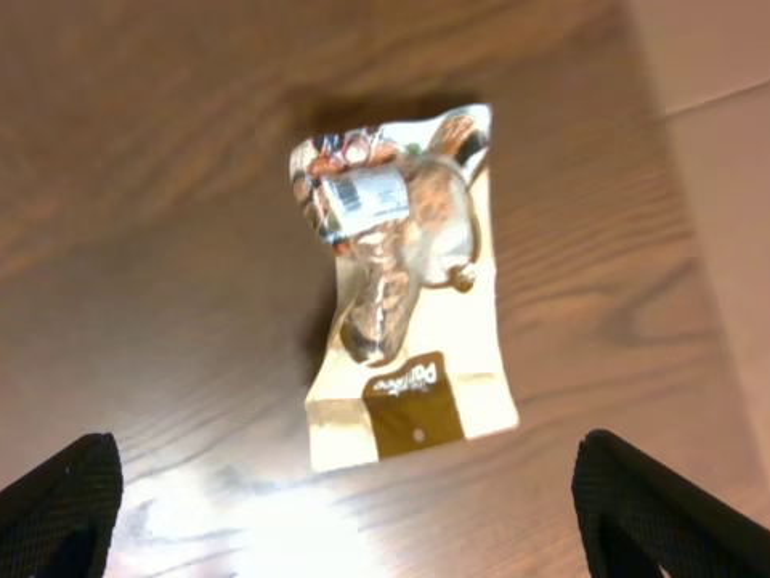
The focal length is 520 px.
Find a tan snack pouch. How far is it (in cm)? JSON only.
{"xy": [409, 394], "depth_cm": 36.8}
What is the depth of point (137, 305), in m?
0.351
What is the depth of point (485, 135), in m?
0.362
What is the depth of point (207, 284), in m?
0.357
